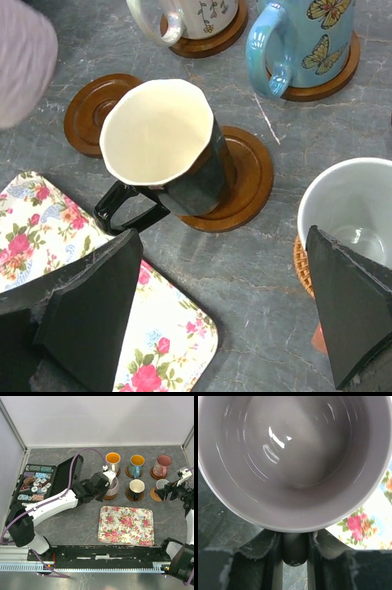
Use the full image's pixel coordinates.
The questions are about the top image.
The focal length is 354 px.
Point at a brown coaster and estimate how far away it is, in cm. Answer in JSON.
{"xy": [91, 110], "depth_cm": 41.5}
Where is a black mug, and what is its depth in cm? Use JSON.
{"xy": [164, 155], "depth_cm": 23.8}
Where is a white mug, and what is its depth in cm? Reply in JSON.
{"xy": [372, 216], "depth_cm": 27.1}
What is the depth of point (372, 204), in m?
0.255
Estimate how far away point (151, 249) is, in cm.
34.4
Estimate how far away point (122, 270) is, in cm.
12.1
